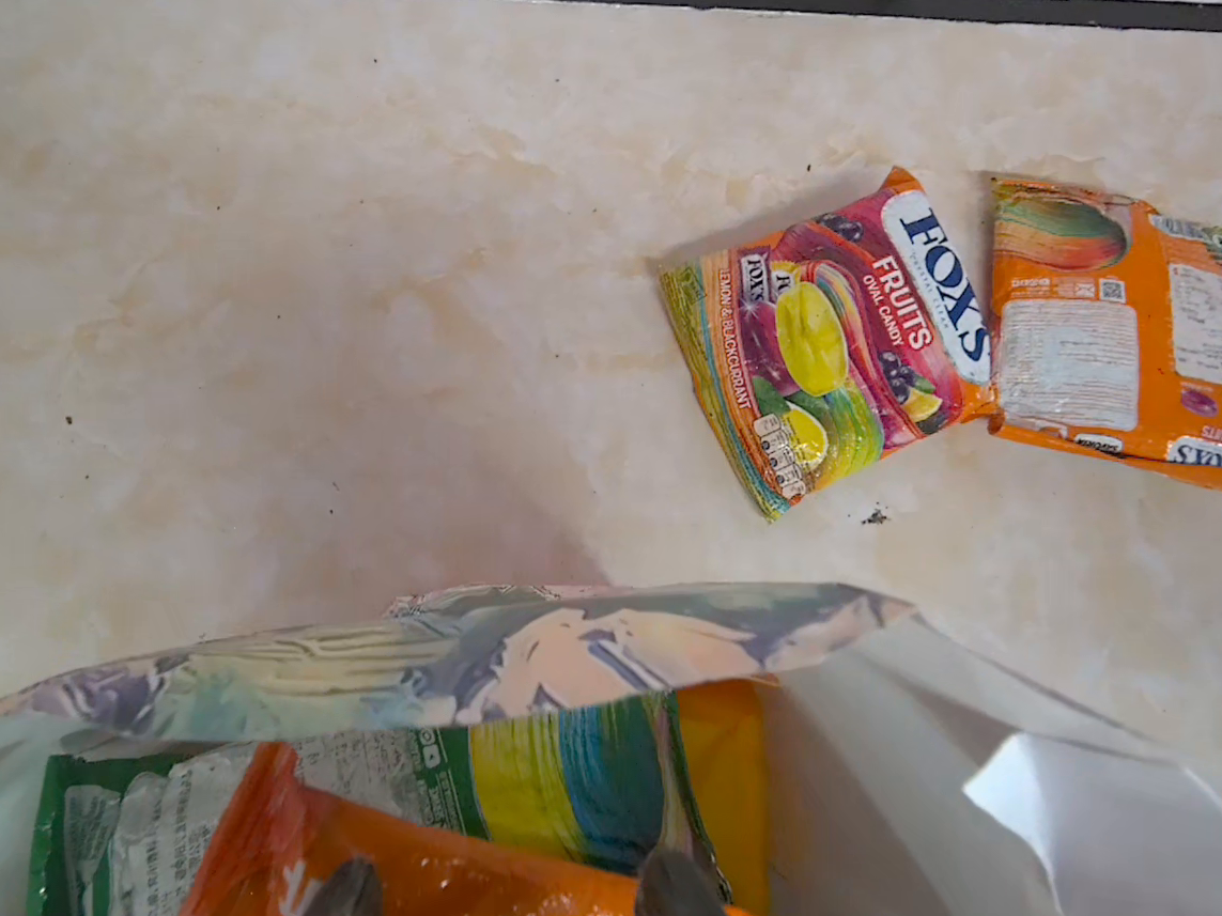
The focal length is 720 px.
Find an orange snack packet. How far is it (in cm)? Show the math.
Pixel: (1125, 347)
Edge pixels: (1130, 462), (1133, 198)
Apparent size = √((1133 − 1130)² + (462 − 198)²) = 264 px
True size ≈ 14.1 cm
Depth = focal length × true size ÷ apparent size = 720 × 14.1 ÷ 264 = 38.5 cm
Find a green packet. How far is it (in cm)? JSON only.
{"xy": [569, 783], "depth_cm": 15.9}
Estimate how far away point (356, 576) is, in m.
0.35
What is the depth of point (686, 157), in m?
0.41
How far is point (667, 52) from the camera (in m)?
0.42
